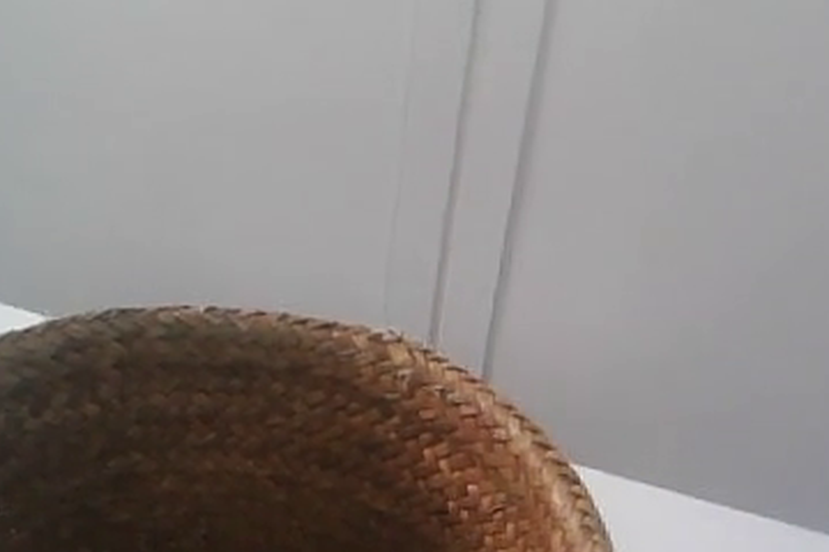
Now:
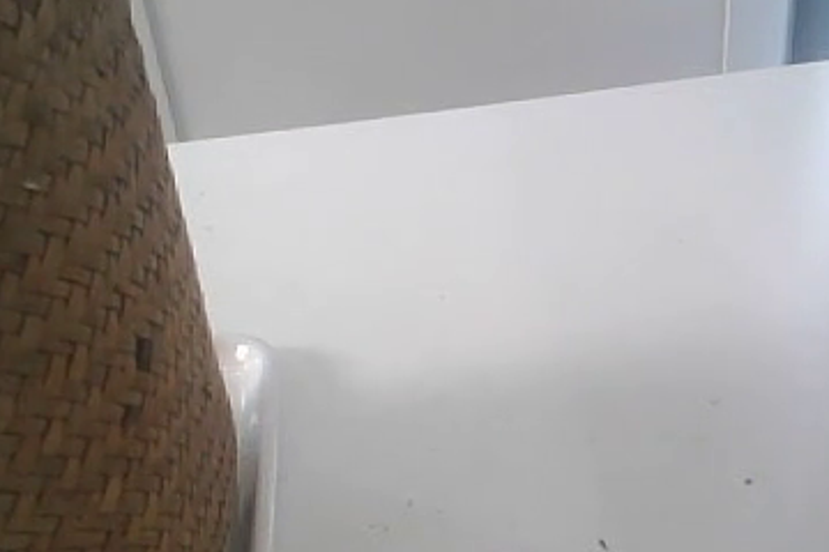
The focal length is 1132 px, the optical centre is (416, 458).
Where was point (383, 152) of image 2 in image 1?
[677, 545]
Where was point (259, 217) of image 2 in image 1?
out of view
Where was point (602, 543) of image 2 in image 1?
out of view
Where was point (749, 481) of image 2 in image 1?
out of view
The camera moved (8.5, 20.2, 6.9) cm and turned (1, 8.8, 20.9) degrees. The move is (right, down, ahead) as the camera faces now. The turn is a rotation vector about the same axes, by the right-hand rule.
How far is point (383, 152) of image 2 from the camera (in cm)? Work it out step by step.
Same point in image 1: (677, 545)
Lens distortion: small
Corrected for the turn = (677, 545) rotated by (-1, -8.8, -20.9) degrees = (520, 496)
Disparity in y = 496 - 152 = 344 px
Pixels from centre = 496 - 458 = 38 px
Depth = (focal length * move down - pixels from centre * move ahead) / disparity = (1132 * 20.2 - 38 * 6.9) / 344 = (22866.4 - 262.2) / 344 = 22604.2 / 344 = 65.7 cm
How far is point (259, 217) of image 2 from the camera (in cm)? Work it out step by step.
Same point in image 1: out of view, so can't triangulate
Depth by eye ≈ 60.9 cm
